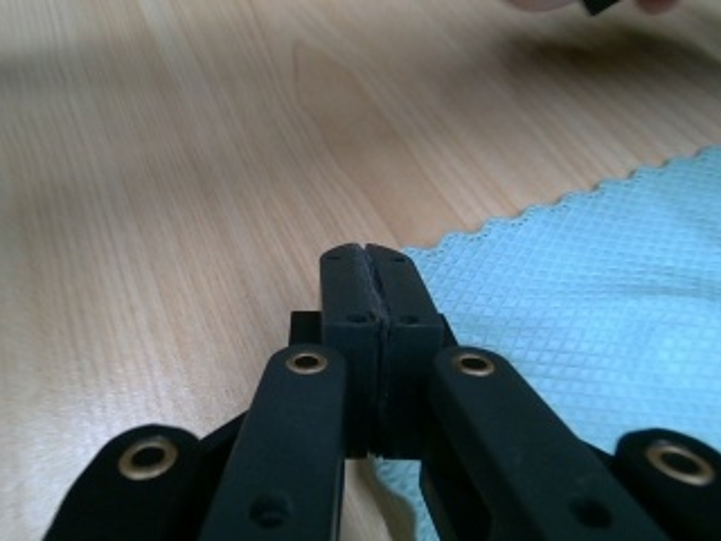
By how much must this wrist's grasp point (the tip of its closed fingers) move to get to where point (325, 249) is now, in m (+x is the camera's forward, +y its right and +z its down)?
(0.018, -0.009, -0.012)

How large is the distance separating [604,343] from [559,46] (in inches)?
4.84

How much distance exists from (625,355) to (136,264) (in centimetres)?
12.3

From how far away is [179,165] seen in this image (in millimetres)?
141

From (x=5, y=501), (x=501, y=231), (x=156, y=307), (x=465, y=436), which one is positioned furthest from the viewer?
(x=501, y=231)

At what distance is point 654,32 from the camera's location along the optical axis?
199 mm

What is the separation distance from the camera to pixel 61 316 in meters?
0.112

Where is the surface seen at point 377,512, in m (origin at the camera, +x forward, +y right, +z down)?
(0.085, 0.003, 0.042)

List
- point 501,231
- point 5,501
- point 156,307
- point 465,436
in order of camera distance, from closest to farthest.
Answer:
point 465,436 → point 5,501 → point 156,307 → point 501,231

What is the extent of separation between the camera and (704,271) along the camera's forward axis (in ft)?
0.453

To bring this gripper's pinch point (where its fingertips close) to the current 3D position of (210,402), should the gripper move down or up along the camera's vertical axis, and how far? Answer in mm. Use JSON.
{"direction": "down", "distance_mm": 23}

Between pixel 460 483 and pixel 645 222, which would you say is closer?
pixel 460 483

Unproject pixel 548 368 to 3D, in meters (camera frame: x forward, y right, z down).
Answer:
(0.118, 0.044, 0.023)

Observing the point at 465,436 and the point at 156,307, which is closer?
the point at 465,436

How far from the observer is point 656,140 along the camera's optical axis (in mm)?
165

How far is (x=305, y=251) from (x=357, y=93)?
67mm

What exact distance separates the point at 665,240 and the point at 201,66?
0.509 ft

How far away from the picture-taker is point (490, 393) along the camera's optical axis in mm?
67

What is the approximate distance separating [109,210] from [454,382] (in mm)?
107

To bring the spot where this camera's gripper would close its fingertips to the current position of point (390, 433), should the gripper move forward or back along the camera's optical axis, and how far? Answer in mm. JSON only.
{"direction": "back", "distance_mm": 32}

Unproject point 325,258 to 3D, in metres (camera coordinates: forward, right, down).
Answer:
(0.109, -0.008, -0.003)

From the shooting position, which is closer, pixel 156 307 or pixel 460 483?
pixel 460 483

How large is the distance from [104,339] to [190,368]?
0.022 m

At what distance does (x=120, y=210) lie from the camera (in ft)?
0.428

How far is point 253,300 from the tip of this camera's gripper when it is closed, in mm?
27

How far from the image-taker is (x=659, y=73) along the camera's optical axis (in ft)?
0.607

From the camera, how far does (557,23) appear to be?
19.7 centimetres
